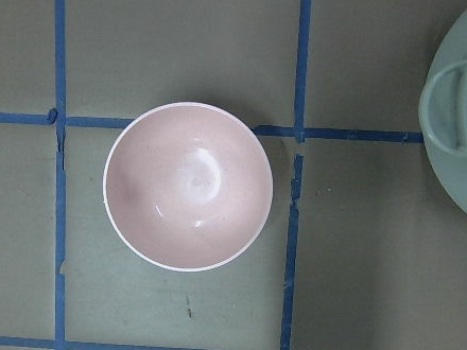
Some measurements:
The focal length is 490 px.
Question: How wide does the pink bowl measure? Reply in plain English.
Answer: Side to side, the width of the pink bowl is about 14.6 cm.

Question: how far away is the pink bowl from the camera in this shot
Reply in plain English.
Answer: The camera is separated from the pink bowl by 48.6 cm.

